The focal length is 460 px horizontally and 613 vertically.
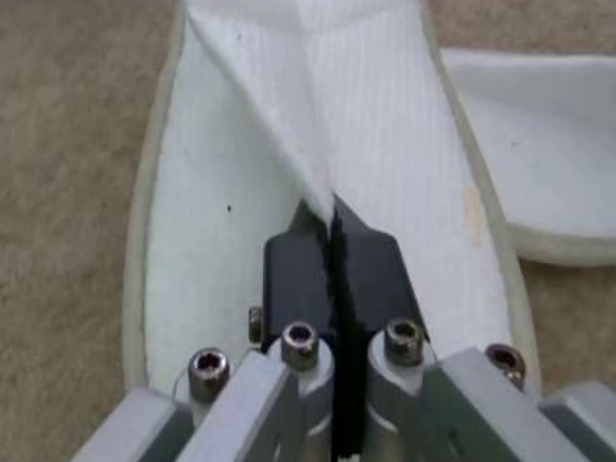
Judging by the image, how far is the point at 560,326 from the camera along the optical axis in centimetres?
19.8

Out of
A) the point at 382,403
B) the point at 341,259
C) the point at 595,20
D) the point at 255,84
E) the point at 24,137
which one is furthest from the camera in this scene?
the point at 595,20

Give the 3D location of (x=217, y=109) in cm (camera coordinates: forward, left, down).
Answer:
(15.9, 3.3, -3.3)

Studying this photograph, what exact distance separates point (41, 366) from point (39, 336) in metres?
0.011

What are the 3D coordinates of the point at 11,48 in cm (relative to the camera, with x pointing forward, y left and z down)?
(26.1, 18.2, -8.4)

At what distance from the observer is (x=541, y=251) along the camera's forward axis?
19.7 centimetres

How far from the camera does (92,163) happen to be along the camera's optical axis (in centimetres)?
22.4

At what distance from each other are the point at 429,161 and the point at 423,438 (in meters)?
0.093

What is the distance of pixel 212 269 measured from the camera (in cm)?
14.6

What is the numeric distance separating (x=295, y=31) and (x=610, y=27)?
9.63 inches

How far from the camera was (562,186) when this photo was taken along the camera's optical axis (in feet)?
0.664

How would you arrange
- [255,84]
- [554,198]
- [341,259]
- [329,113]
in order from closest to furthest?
[341,259], [255,84], [329,113], [554,198]

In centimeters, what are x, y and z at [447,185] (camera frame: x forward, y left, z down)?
(16.2, -4.9, -1.2)

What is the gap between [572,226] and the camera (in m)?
0.196

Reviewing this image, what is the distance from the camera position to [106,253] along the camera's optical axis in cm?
20.1

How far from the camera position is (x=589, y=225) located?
0.644 feet

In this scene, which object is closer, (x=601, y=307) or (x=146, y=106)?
(x=601, y=307)

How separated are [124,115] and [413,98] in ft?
0.517

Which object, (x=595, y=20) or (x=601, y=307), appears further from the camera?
(x=595, y=20)

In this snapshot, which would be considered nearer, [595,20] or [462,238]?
[462,238]

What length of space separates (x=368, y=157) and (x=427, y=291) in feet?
0.133

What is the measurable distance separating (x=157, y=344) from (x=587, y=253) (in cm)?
17.7

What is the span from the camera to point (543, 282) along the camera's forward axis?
8.15 inches
